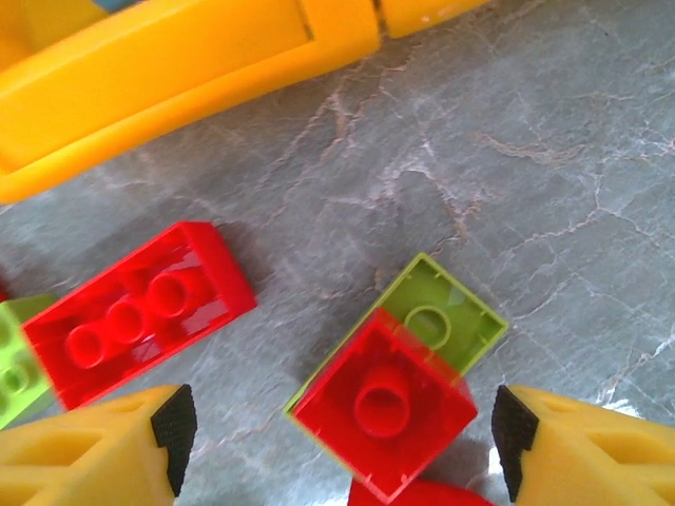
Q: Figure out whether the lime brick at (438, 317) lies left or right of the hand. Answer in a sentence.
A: Measured against the claw, the lime brick at (438, 317) lies right.
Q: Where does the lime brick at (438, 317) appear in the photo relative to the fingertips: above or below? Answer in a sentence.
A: The lime brick at (438, 317) appears above the fingertips in the photo.
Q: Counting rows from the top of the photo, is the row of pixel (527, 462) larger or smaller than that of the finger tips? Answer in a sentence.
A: The row number is larger for pixel (527, 462).
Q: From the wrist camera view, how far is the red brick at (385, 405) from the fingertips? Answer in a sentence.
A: From the end effector fingertips to the red brick at (385, 405) it is 1.2 cm.
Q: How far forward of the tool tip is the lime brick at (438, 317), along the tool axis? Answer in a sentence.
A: Moving straight along its axis, the tool tip reaches the level of the lime brick at (438, 317) after 2.9 cm.
